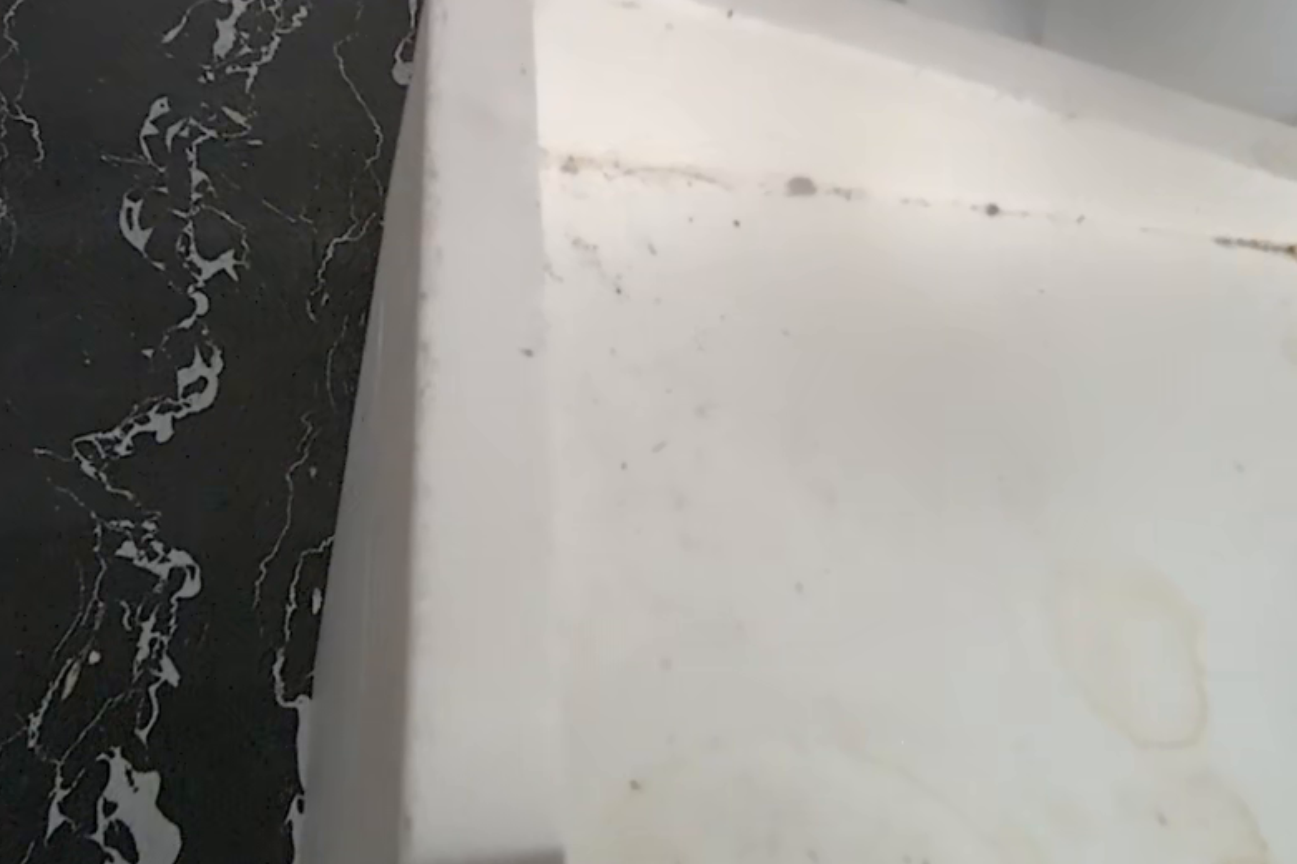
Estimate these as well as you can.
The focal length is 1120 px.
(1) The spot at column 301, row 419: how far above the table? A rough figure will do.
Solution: around 0 mm
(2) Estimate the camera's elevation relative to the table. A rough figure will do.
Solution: around 366 mm
